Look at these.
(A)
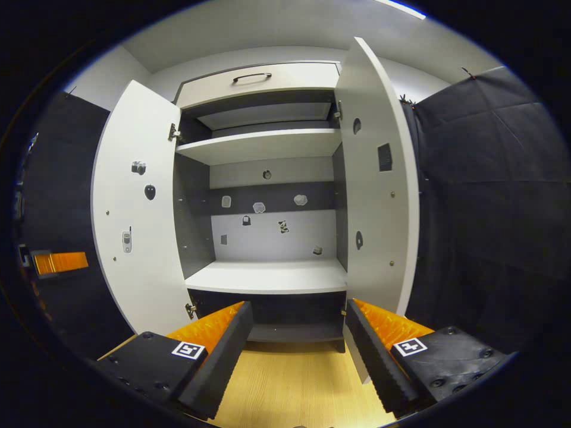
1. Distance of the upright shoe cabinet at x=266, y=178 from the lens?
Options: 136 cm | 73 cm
73 cm
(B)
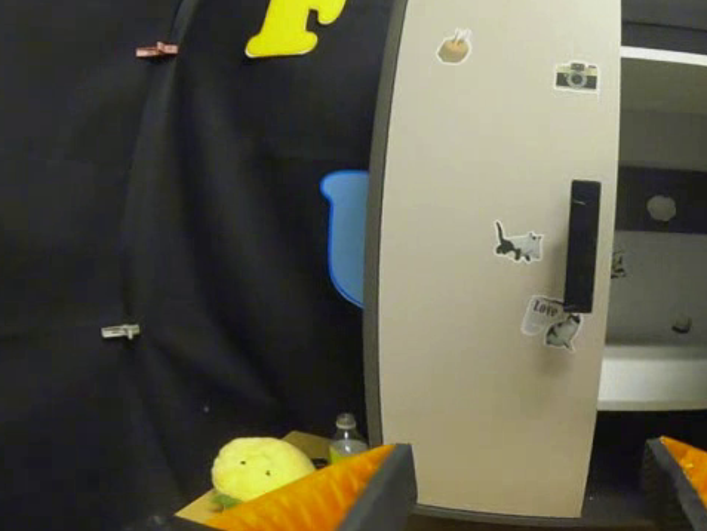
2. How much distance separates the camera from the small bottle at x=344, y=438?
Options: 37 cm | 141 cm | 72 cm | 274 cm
72 cm
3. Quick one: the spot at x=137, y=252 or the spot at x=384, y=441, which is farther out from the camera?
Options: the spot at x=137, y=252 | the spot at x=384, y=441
the spot at x=137, y=252
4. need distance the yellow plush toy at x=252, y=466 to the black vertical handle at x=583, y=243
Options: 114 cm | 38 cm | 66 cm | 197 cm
66 cm
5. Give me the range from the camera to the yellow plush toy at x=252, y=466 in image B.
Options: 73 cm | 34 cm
73 cm
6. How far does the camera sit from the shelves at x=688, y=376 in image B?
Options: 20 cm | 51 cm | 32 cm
51 cm
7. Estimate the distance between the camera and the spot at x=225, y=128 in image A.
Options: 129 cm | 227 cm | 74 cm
74 cm
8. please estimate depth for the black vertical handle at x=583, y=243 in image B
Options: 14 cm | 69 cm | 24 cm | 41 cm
41 cm
